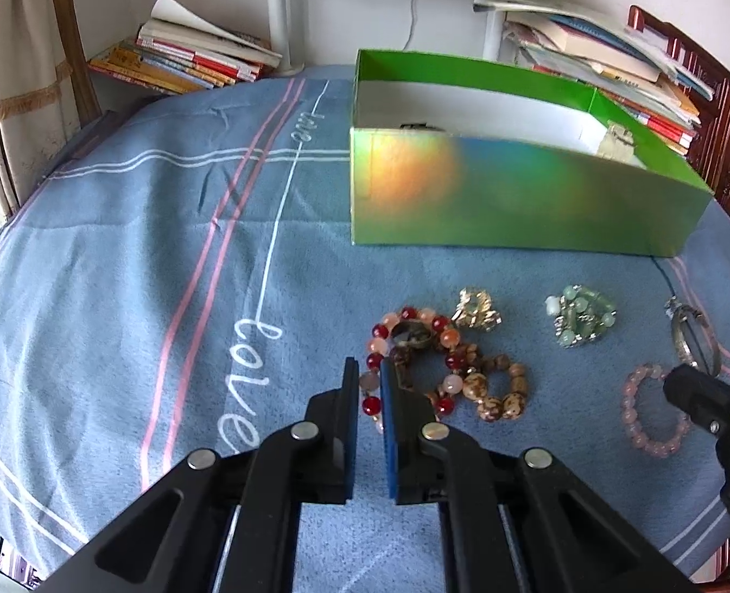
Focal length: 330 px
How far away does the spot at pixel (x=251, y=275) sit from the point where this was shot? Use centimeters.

The depth is 18.2 centimeters.

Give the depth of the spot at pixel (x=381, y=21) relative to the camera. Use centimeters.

I'd say 43.2 centimeters.

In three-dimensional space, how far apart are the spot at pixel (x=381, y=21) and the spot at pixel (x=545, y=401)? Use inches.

The distance is about 23.8 inches.

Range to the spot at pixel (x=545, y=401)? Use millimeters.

The camera is 137 millimeters from the spot at pixel (x=545, y=401).

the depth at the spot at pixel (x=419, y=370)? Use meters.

It's roughly 0.149 meters from the lens.

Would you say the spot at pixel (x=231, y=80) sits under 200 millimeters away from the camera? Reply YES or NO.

NO

